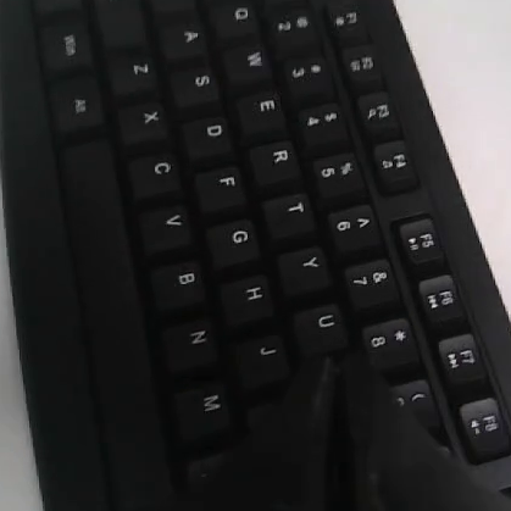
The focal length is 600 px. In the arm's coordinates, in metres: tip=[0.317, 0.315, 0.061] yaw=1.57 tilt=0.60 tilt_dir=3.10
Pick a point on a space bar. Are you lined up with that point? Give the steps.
Space bar: pixel (115, 334)
Spot straight below the gripper: (325, 424)
Gap right in the image ≈ -0.062 m
Gap up in the image ≈ 0.025 m
Image right, in the arm's axes = (cos(yaw), sin(yaw)) = (cos(1.57), sin(1.57)) = (0.001, 1.000)
Image up, in the arm's axes = (-sin(yaw), cos(yaw)) = (-1.000, 0.001)
Move = gap right × image right + gap up × image up = -0.062 × (0.001, 1.000) + 0.025 × (-1.000, 0.001) = (-0.025, -0.062) m
Goal = tip + move = (0.317, 0.315) + (-0.025, -0.062) = (0.292, 0.253) m
Length of the move = √((-0.025)² + (-0.062)²) = 0.067 m
Lined up (within 0.02 m)? 0.067 ≥ 0.02, so no
